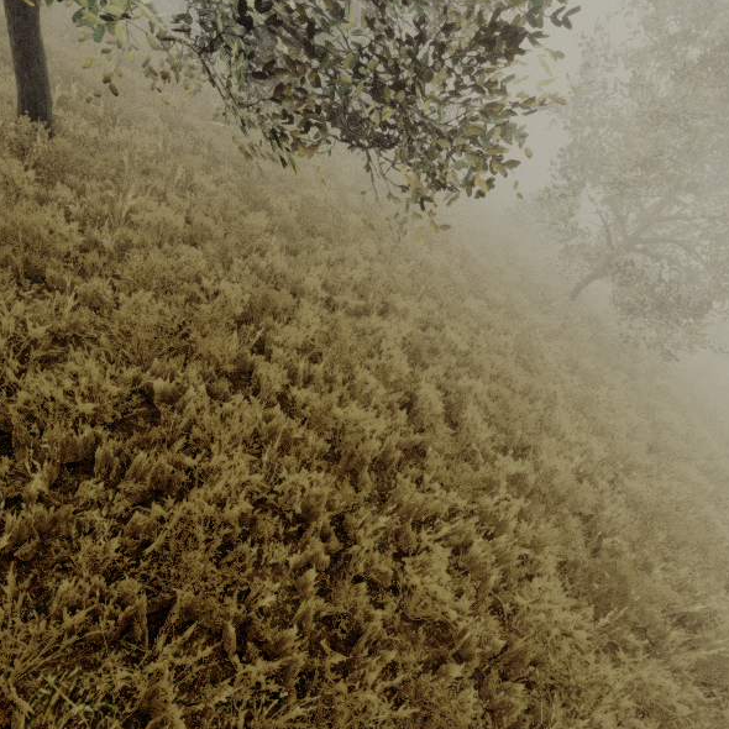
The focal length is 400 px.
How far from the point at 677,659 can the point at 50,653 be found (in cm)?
539

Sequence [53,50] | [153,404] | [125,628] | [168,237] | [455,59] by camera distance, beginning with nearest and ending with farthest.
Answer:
[125,628], [153,404], [455,59], [168,237], [53,50]

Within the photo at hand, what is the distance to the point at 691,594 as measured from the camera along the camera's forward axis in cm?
482

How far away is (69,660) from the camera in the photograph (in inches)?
88.3

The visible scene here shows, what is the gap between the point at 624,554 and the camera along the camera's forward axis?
4.84 metres

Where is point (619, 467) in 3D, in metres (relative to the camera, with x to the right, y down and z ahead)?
(4.11, 1.66, 6.30)

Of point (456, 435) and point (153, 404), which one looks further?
point (456, 435)

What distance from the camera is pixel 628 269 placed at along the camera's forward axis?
1217 cm

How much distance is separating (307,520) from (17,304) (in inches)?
111

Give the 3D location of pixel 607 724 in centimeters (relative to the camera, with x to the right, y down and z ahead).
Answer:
(183, 271, 296)

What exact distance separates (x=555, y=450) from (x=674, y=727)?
9.64 feet

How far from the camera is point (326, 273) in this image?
6.84m

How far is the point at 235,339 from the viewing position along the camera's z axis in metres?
4.49

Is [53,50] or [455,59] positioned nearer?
[455,59]

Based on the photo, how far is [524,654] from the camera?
10.6ft

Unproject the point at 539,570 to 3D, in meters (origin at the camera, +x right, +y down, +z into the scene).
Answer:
(1.78, 2.09, 3.99)

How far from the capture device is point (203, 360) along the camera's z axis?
3.99 meters

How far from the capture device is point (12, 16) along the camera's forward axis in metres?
4.83

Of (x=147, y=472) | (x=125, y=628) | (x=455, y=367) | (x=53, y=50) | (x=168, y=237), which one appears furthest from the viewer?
(x=53, y=50)

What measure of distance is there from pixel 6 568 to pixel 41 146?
521 cm

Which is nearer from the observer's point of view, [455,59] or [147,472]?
[147,472]

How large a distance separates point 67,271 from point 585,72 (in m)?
17.8

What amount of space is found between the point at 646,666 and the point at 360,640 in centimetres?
264
